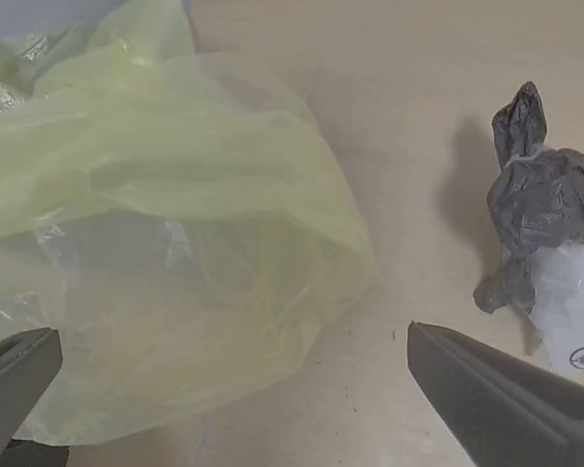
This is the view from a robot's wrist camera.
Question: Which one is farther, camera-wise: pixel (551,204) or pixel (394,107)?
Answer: pixel (394,107)

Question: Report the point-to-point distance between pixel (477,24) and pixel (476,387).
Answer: 44.3cm

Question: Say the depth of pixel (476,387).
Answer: 7.7cm

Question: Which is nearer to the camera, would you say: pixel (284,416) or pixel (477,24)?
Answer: pixel (284,416)

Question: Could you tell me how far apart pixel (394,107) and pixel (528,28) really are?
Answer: 20.0cm

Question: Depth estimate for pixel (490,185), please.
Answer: 33.1cm

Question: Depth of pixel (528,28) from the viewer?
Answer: 37.0cm

